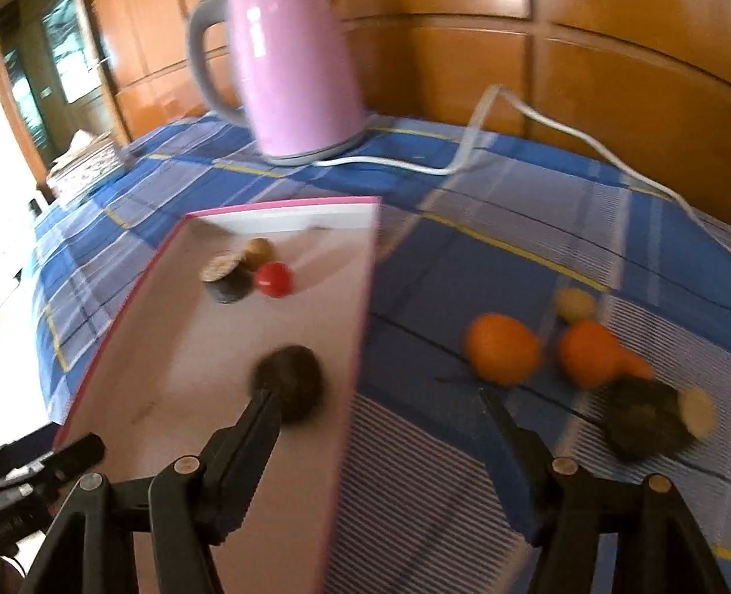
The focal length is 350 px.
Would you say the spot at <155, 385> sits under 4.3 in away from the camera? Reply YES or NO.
NO.

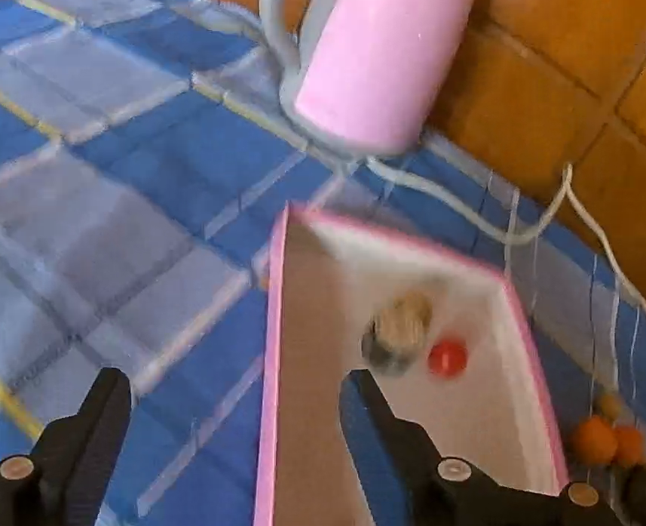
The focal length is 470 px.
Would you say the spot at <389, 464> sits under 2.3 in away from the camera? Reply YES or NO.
NO.

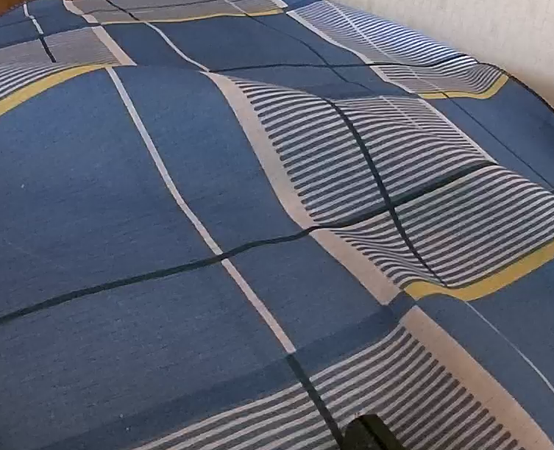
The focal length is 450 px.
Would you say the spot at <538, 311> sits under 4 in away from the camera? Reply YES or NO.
NO.

